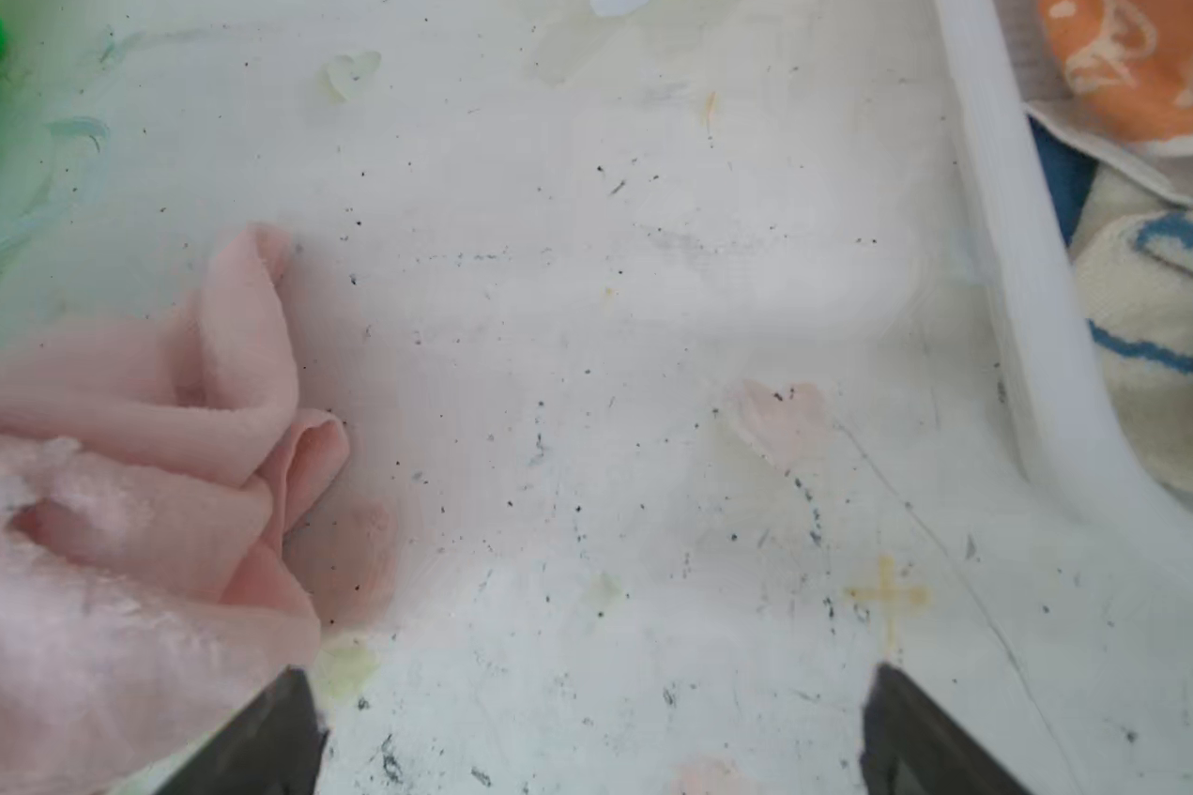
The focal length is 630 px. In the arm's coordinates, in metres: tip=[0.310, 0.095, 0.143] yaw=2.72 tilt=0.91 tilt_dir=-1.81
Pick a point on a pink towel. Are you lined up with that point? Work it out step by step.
Pink towel: pixel (77, 609)
Where the gripper would land, going straight down: (669, 669)
Gap right in the image ~ -0.119 m
Gap up in the image ~ 0.014 m
Image right, in the arm's axes = (cos(yaw), sin(yaw)) = (cos(2.72), sin(2.72)) = (-0.912, 0.409)
Image up, in the arm's axes = (-sin(yaw), cos(yaw)) = (-0.409, -0.912)
Move = gap right * image right + gap up * image up = -0.119 * (-0.912, 0.409) + 0.014 * (-0.409, -0.912) = (0.103, -0.061) m
Target = tip + move = (0.310, 0.095) + (0.103, -0.061) = (0.413, 0.034) m
Length of the move = sqrt(0.103**2 + (-0.061)**2) = 0.120 m
Lined up (within 0.02 m)? 0.120 >= 0.02, so no
